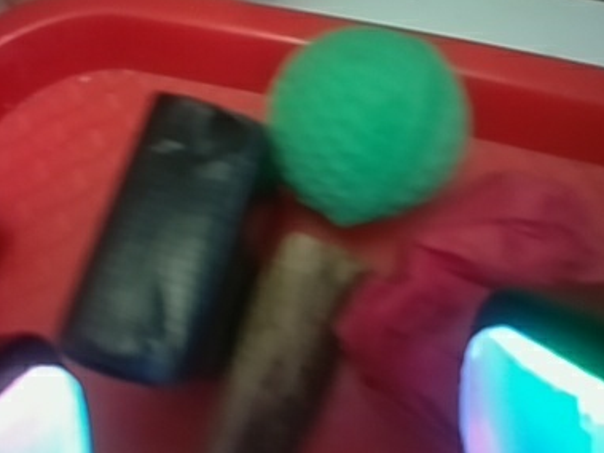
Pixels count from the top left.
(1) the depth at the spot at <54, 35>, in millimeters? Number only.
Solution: 134
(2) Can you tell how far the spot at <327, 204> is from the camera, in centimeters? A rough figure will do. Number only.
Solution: 10
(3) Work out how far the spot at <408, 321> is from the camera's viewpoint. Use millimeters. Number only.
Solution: 94
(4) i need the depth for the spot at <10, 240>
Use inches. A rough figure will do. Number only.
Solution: 5
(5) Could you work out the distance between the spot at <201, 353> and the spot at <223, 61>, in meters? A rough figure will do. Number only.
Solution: 0.08
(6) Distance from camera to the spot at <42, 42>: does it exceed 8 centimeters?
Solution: yes
